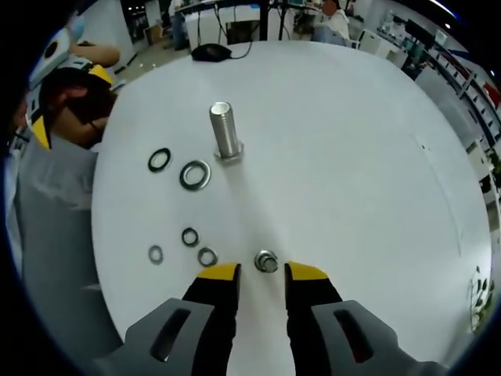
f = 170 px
> What would you say the width of the small upright bolt at (266, 261) is? [centimetres] No need to be exact.
2 centimeters
> how far away is the large bolt at (225, 131) from the small upright bolt at (266, 261)
[centimetres] No need to be exact.
I'd say 12 centimeters.
> If I'm looking through this camera, how far away is the large bolt at (225, 131)? [centimetres] No need to be exact.
It's about 14 centimeters away.
